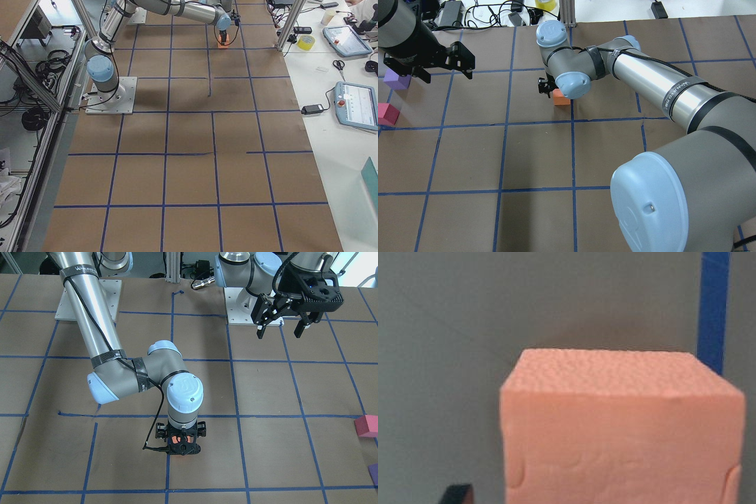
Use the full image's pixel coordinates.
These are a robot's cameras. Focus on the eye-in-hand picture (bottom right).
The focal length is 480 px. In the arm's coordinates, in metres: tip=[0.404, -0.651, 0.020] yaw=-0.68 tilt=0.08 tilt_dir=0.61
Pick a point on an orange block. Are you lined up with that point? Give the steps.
Orange block: at (624, 463)
Spot straight below the gripper: (615, 493)
Error right in the picture ≈ 0.000 m
Error up in the picture ≈ 0.024 m
Picture right, in the arm's axes = (cos(yaw), sin(yaw)) = (cos(-0.68), sin(-0.68)) = (0.778, -0.629)
Picture up, in the arm's axes = (-sin(yaw), cos(yaw)) = (0.629, 0.778)
Move = error right * picture right + error up * picture up = 0.000 * (0.778, -0.629) + 0.024 * (0.629, 0.778) = (0.015, 0.019) m
Goal = tip + move = (0.404, -0.651) + (0.015, 0.019) = (0.419, -0.632) m
Length of the move = sqrt(0.015^2 + 0.019^2) = 0.024 m
Lined up (within 0.02 m)? 0.024 >= 0.02, so no
